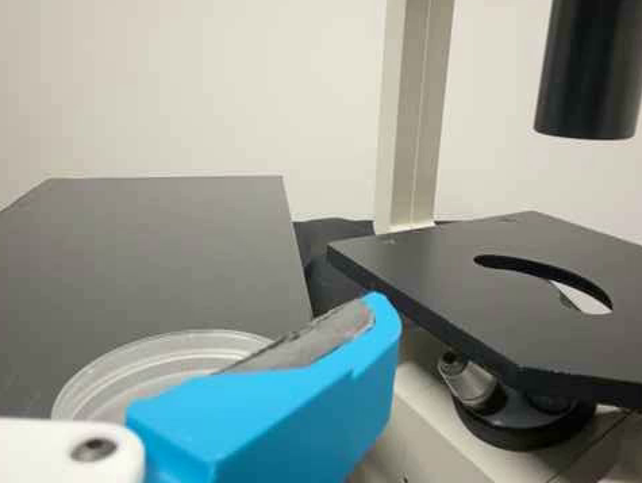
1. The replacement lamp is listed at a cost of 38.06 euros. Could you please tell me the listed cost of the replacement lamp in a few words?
38.06 euros
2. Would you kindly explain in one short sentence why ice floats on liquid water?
Ice floats because it is less dense than liquid water.
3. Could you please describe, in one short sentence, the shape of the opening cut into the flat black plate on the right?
It is a long, curved slot.
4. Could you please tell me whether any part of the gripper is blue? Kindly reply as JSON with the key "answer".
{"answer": "yes"}
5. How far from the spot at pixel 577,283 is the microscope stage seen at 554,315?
6.2 centimeters
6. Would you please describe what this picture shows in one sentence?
A blue gripper finger with a grey pad is next to a clear round dish on a dark flat surface, with a microscope with a black stage to the right.
